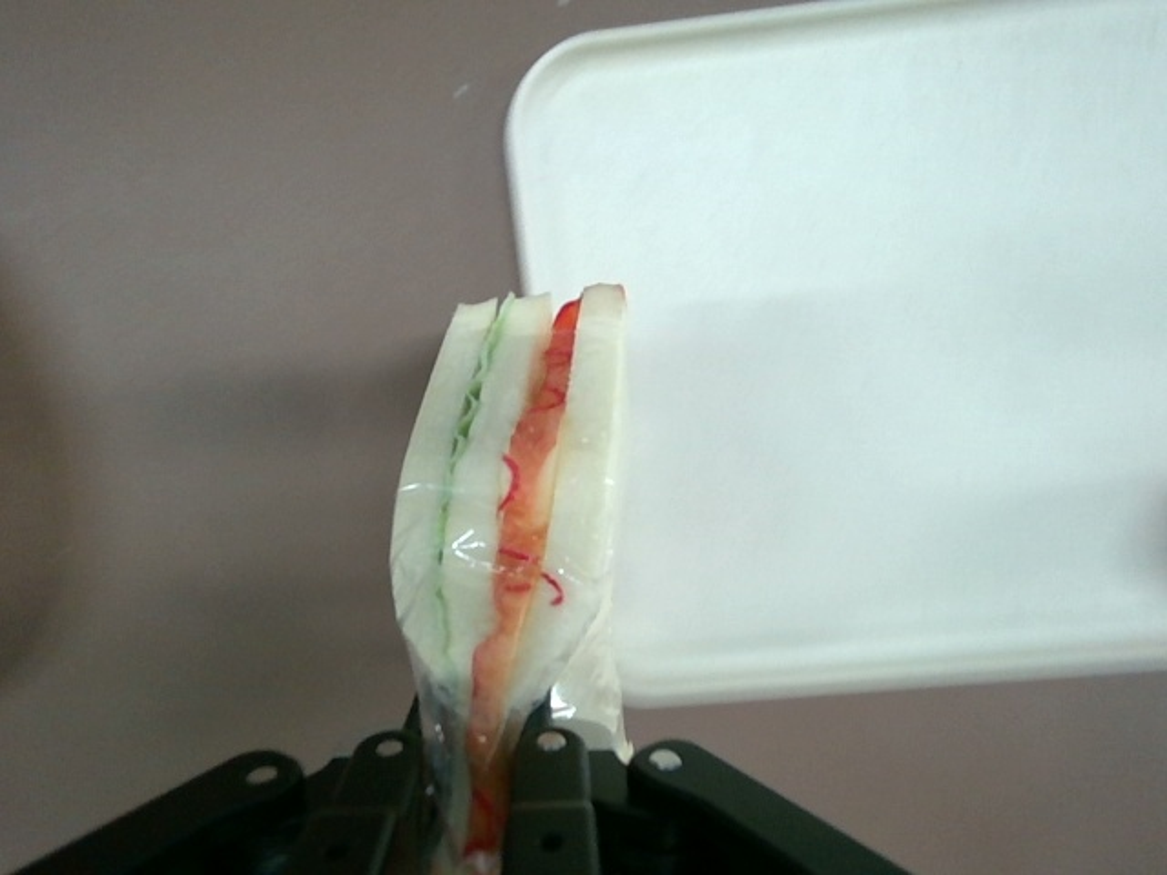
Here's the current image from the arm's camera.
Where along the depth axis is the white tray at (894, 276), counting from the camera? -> approximately 27.5 cm
